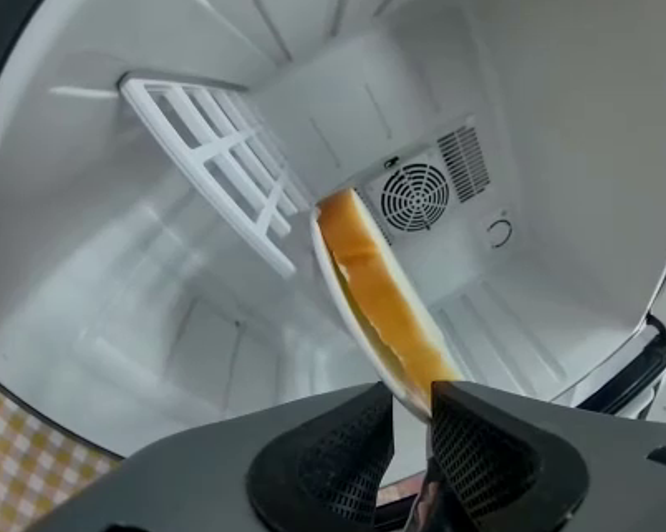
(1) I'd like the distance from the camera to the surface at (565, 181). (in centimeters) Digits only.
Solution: 16.5
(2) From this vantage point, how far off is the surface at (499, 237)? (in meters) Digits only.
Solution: 0.301
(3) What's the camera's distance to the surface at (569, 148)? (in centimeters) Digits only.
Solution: 14.0
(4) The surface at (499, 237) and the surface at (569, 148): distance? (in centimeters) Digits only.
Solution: 17.7
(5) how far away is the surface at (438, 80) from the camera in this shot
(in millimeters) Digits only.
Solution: 194
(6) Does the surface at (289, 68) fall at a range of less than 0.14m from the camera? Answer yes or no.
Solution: no
